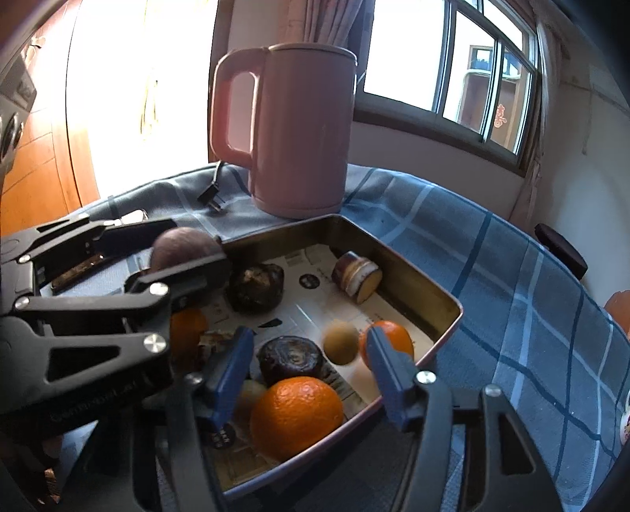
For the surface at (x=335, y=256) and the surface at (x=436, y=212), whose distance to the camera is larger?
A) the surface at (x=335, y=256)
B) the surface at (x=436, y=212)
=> B)
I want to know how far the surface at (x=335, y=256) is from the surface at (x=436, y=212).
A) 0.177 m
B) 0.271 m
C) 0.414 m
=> A)
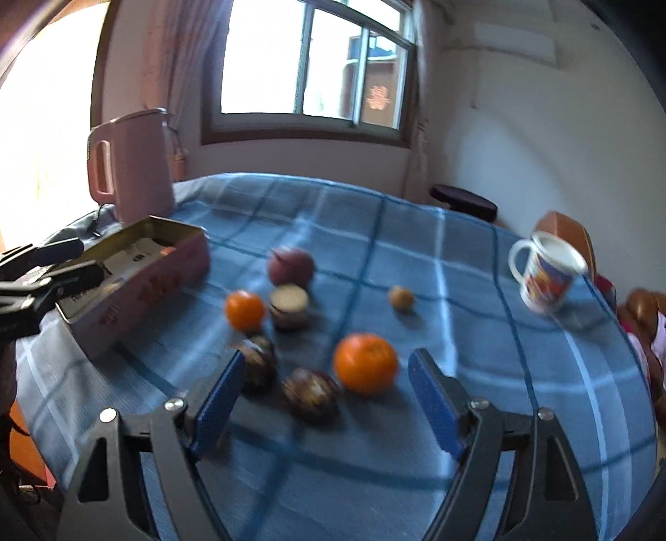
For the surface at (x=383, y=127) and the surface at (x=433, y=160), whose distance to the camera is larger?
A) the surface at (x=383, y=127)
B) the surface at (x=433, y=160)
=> B)
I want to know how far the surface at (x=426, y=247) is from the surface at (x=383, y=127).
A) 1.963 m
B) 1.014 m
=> A)
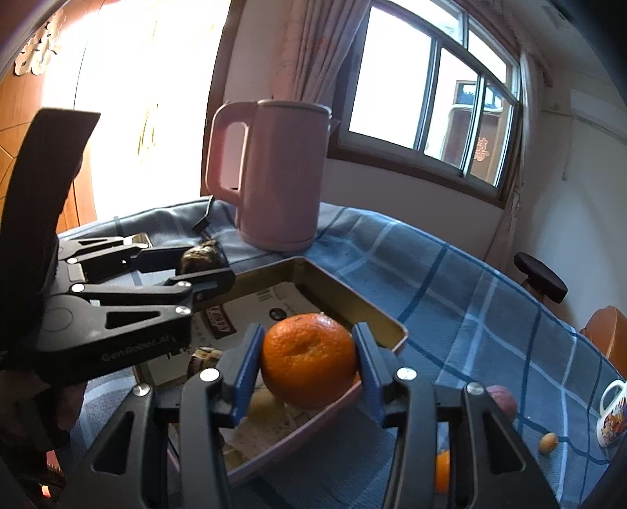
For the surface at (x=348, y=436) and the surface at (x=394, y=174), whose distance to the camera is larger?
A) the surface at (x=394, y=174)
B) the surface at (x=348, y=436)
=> A)
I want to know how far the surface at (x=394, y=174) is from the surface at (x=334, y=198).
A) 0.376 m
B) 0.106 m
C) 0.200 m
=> A)
